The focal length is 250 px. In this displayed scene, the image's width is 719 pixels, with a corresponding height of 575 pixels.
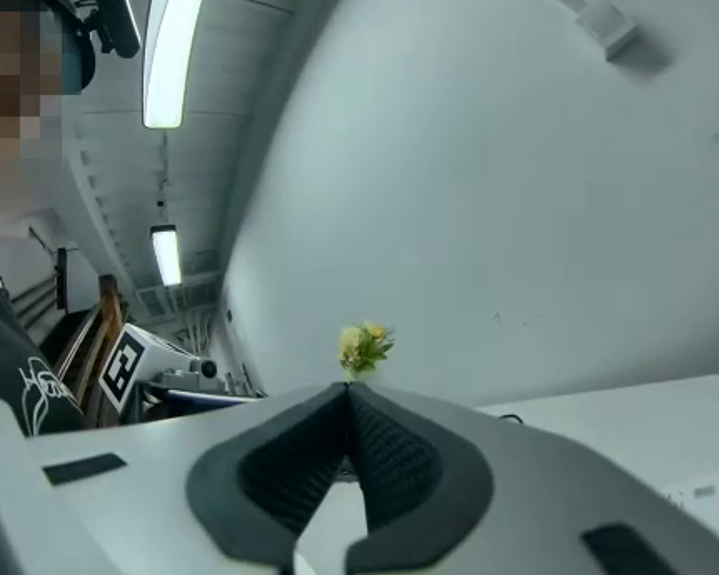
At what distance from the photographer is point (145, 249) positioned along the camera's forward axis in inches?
86.62

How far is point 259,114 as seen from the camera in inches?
51.35

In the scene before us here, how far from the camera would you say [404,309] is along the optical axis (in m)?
0.784

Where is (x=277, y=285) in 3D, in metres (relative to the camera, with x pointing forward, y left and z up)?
(1.551, 0.519, 0.006)

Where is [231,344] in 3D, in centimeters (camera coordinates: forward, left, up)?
(342.0, 186.8, -86.3)

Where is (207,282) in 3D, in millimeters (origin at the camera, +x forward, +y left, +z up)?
(3279, 2186, 38)

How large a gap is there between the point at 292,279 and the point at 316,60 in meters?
1.081

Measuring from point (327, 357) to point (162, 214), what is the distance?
2065mm

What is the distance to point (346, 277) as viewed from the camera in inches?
38.55

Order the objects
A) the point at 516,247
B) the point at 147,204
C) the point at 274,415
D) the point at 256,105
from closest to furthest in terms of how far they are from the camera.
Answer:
the point at 274,415 → the point at 516,247 → the point at 256,105 → the point at 147,204

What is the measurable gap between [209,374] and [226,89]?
1729 millimetres

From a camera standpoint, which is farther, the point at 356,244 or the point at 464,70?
the point at 356,244

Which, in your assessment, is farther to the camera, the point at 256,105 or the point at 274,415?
the point at 256,105

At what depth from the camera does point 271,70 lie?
1.104m

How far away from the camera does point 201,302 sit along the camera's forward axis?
382.1cm

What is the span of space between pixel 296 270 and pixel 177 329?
4.012m

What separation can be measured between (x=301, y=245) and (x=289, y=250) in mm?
143

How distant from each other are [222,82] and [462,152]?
151.2 centimetres

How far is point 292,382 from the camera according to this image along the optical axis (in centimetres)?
171.5

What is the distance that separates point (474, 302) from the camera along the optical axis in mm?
602

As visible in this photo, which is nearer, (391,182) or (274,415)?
(274,415)

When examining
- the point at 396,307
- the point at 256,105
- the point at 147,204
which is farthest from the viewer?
the point at 147,204

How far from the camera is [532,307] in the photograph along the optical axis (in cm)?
49.6
